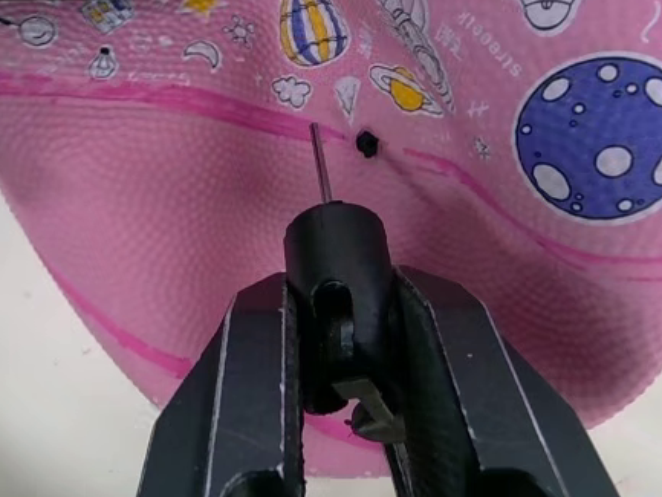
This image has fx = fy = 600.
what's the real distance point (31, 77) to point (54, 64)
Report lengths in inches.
0.2 inches
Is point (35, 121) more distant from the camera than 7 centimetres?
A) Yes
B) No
A)
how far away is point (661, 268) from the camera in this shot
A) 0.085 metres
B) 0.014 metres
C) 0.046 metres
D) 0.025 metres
A)
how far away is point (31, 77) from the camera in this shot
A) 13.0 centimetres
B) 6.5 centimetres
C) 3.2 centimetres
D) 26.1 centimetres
A)
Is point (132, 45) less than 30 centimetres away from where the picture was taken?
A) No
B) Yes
B)
